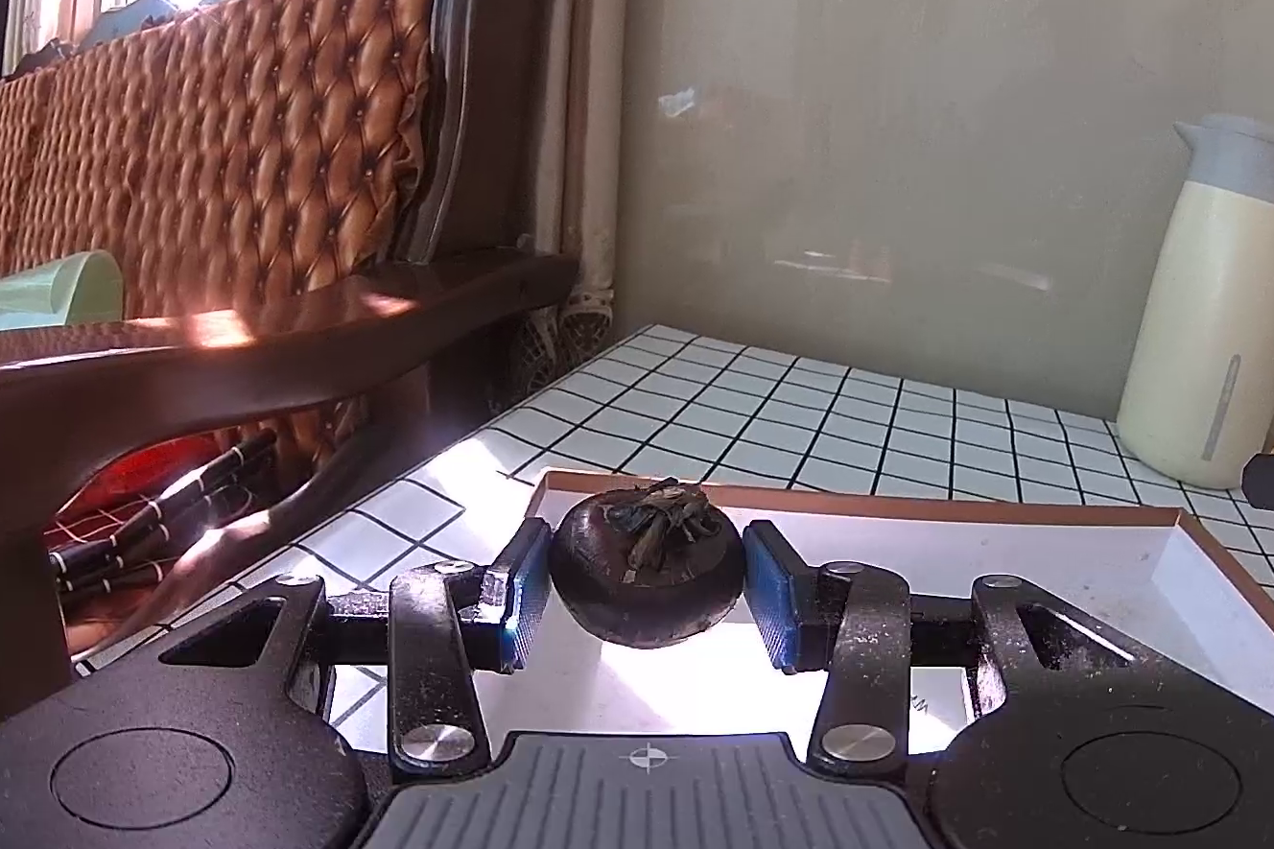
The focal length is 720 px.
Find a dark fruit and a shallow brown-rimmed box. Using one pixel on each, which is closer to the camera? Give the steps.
Dark fruit: pixel (647, 569), depth: about 12.9 cm
Shallow brown-rimmed box: pixel (555, 482), depth: about 30.4 cm
Comparison: 12.9 < 30.4
Closer to the camera: dark fruit
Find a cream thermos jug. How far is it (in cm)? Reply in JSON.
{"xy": [1222, 309], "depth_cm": 37.8}
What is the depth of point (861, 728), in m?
0.063
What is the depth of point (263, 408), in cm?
34.6
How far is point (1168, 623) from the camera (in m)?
0.268
